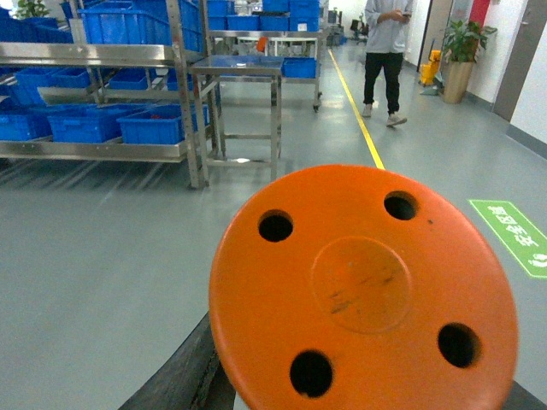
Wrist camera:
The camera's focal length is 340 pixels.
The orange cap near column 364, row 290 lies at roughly 8 centimeters from the camera.
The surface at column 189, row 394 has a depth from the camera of 7 centimeters.
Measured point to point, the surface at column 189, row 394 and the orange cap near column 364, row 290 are 4 centimeters apart.
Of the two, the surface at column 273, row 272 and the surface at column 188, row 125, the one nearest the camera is the surface at column 273, row 272.
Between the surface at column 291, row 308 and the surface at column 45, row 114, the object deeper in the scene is the surface at column 45, row 114.
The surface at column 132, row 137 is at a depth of 206 centimeters.
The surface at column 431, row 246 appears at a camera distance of 8 centimeters.
